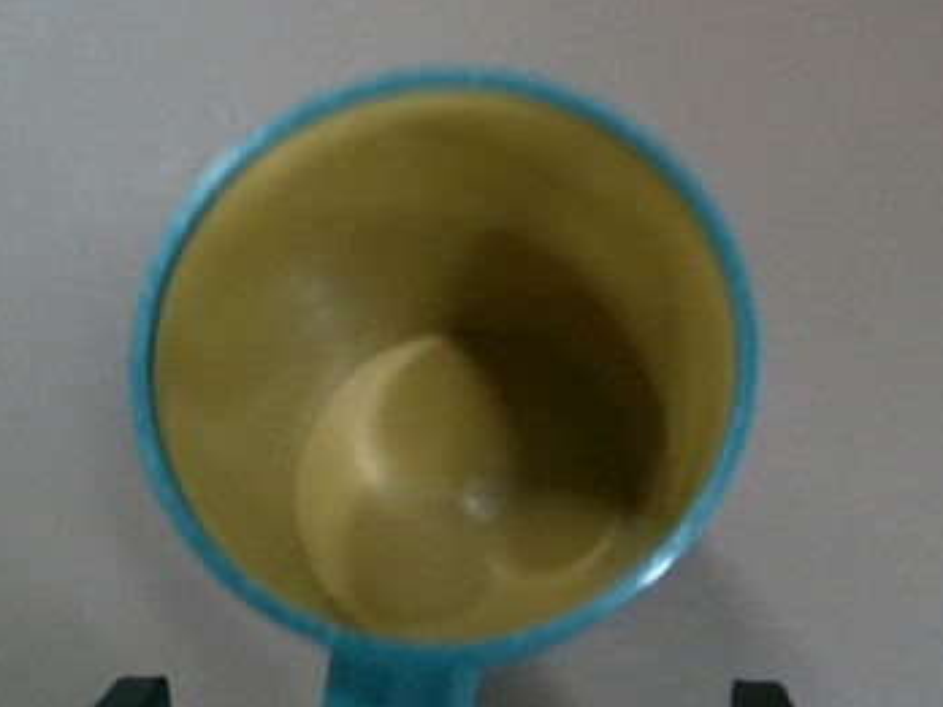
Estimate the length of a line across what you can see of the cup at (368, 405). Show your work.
Real size ~ 7.5 cm
Edge pixels: (163, 245), (623, 603)
Size in pixels = sqrt((623 - 163)**2 + (603 - 245)**2) = 583 px
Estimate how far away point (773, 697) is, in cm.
14.4
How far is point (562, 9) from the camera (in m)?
0.273
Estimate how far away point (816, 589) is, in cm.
22.1
